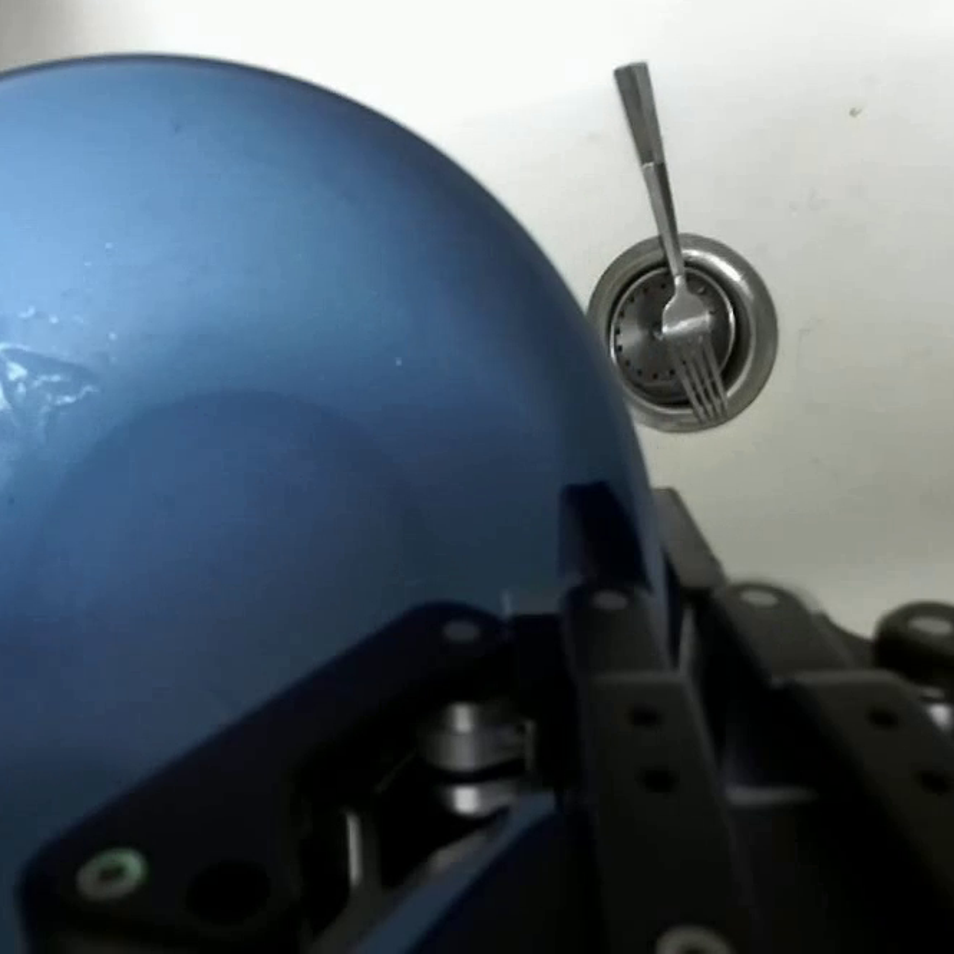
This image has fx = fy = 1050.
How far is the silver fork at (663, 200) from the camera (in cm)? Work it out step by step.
True size ≈ 20.6 cm
Endpoints: (640, 62), (701, 422)
Size in pixels = sqrt((701 - 640)^2 + (422 - 62)^2) = 365 px
Depth = focal length * true size / size in pixels = 1050 * 20.6 / 365 = 59.3 cm
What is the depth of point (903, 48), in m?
0.60
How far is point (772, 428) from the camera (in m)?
0.60
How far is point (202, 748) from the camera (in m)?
0.10
